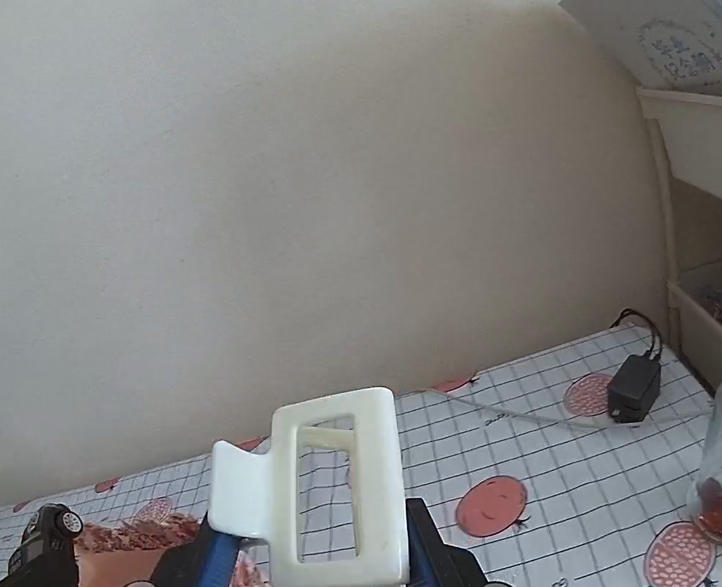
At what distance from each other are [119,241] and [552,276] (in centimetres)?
58.1

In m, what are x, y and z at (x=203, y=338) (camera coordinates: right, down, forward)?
(-0.220, 0.059, 0.601)

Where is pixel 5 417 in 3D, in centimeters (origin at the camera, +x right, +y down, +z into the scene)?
(-71.0, 21.0, 66.3)

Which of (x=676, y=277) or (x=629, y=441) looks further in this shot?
(x=676, y=277)

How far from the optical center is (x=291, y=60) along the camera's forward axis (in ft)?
1.53

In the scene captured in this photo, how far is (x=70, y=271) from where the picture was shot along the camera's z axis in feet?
1.83

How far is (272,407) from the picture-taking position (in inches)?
25.34

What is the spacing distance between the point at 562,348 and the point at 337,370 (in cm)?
31.0

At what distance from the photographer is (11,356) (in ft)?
2.00

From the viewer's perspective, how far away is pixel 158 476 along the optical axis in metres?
0.59

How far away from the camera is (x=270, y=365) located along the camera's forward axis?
2.025ft

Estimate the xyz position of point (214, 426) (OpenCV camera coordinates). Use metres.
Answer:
(-0.231, 0.206, 0.657)

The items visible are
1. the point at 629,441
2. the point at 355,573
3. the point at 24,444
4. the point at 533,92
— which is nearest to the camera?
the point at 355,573

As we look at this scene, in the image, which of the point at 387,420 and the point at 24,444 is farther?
the point at 24,444

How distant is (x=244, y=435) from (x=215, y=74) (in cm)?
52.9

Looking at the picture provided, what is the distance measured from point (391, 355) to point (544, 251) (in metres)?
0.25

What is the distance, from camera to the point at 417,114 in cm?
49.3

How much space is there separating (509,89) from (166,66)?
402mm

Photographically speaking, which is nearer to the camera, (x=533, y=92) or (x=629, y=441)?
(x=629, y=441)

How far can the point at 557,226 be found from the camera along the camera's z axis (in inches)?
21.24

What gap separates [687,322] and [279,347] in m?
0.59

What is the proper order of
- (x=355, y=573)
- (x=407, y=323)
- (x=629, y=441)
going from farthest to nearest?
(x=407, y=323)
(x=629, y=441)
(x=355, y=573)

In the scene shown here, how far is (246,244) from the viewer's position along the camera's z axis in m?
0.55
